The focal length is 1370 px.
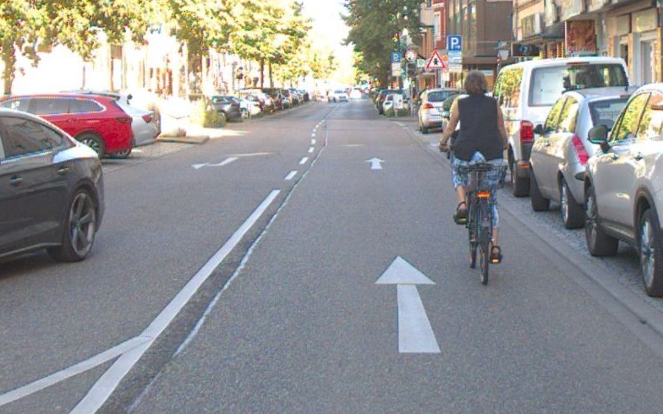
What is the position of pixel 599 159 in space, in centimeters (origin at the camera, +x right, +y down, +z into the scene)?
(250, -42, 1263)

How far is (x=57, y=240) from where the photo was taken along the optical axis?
12187 mm

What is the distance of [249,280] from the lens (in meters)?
11.2

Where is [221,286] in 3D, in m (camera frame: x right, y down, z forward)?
(-0.86, 0.59, 10.87)

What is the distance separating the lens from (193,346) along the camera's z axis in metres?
8.36

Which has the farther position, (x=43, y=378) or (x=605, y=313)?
(x=605, y=313)

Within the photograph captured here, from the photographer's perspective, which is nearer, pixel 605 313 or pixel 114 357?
pixel 114 357

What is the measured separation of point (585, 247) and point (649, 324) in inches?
168

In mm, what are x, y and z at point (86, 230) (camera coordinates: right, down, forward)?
(-2250, 197, 12785)

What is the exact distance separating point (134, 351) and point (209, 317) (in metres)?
1.22

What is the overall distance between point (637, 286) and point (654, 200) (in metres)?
0.68

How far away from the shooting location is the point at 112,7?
37.9 metres

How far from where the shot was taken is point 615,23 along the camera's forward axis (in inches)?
1373

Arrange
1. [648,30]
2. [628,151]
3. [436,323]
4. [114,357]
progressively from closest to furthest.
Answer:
[114,357] → [436,323] → [628,151] → [648,30]

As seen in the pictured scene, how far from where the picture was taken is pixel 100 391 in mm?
7112

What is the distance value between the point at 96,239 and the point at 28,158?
1.33 meters

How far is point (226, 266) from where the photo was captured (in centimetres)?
1205

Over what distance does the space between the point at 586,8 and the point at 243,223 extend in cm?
1975

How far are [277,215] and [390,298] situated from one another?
7078 millimetres

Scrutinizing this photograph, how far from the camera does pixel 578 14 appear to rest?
4050cm

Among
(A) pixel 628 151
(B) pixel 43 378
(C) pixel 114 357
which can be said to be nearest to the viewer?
(B) pixel 43 378

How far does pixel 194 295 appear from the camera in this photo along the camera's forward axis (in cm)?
1049
